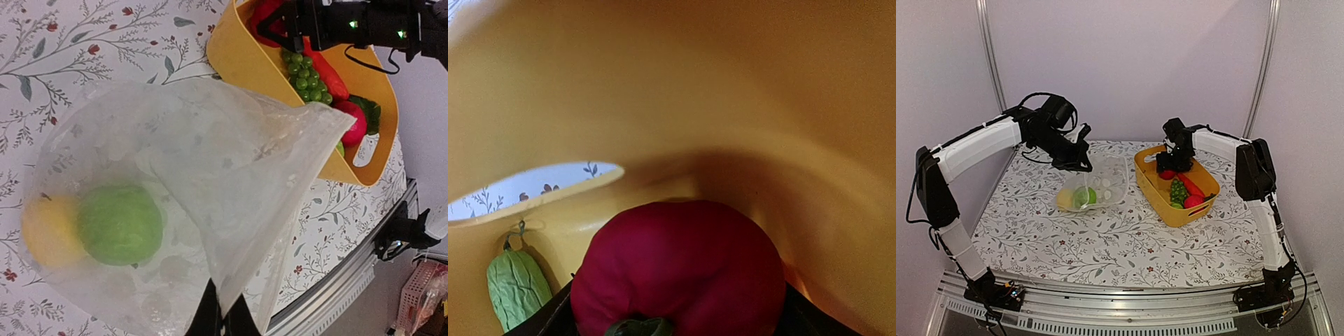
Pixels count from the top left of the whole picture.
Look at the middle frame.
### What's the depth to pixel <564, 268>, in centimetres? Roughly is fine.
13 cm.

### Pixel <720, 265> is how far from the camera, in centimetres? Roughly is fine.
6 cm.

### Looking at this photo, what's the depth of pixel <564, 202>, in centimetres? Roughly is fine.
13 cm.

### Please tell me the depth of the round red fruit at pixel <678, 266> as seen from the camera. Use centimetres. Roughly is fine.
6 cm.

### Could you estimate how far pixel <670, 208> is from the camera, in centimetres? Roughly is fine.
8 cm.

